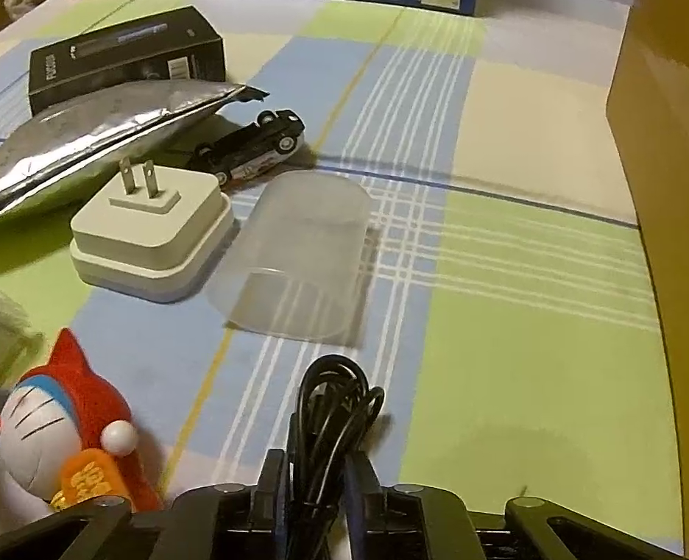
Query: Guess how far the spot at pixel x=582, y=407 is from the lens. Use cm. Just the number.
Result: 19.6
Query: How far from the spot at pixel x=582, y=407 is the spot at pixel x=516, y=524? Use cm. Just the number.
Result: 13.1
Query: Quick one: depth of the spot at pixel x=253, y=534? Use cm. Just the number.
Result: 8.4
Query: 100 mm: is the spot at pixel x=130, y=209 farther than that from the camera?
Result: Yes
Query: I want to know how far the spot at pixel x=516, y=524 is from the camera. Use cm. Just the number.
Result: 8.1
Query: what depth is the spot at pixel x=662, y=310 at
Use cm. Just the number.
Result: 22.2
